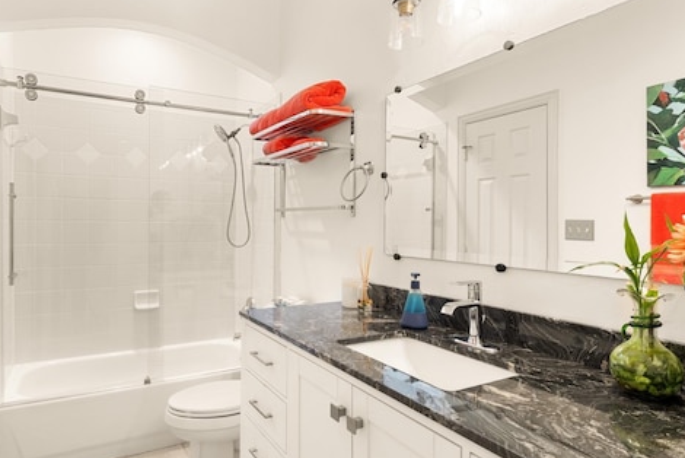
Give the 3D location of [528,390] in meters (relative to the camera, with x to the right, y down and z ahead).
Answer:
(0.41, 0.36, 1.07)

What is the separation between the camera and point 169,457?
2.37 m

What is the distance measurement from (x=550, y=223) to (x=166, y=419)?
72.0 inches

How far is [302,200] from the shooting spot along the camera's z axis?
8.46 ft

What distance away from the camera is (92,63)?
9.91 ft

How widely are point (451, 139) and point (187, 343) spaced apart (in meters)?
2.24

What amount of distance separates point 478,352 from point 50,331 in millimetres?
2668

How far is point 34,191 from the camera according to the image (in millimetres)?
2640

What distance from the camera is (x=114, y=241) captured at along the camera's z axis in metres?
2.90

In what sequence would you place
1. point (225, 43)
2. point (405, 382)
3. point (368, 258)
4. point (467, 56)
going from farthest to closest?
point (225, 43)
point (368, 258)
point (467, 56)
point (405, 382)

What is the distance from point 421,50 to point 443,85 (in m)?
0.20

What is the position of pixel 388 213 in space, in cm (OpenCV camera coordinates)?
(19, -7, 197)

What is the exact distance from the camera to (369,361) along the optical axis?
123 centimetres

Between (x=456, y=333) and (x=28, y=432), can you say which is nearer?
(x=456, y=333)

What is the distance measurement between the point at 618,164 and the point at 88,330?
2.99 m

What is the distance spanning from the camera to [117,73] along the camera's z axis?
3.10 metres

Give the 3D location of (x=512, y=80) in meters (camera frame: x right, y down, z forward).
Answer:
(0.52, -0.46, 1.47)

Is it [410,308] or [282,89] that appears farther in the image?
[282,89]

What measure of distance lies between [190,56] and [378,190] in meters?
2.19

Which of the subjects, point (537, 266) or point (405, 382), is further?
point (537, 266)

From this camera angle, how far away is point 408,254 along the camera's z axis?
187 cm

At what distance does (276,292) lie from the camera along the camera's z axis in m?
2.87

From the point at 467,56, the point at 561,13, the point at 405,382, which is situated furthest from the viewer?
the point at 467,56
